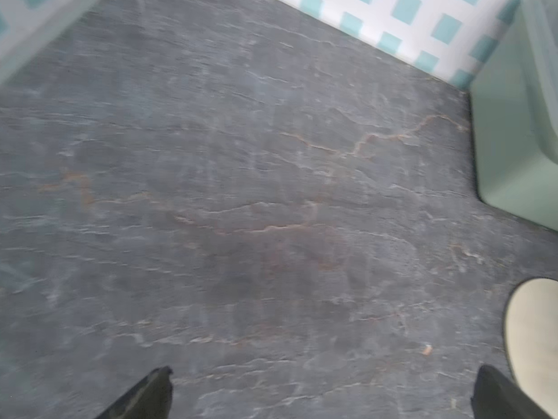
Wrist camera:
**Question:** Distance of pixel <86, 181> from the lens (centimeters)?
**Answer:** about 24.9 cm

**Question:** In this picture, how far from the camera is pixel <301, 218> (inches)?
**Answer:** about 10.3 in

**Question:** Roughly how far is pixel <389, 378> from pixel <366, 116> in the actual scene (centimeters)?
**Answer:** about 24.7 cm

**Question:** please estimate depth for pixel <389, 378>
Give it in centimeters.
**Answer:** about 21.5 cm

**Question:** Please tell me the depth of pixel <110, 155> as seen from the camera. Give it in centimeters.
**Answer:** about 26.1 cm

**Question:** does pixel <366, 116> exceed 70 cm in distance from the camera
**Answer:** no

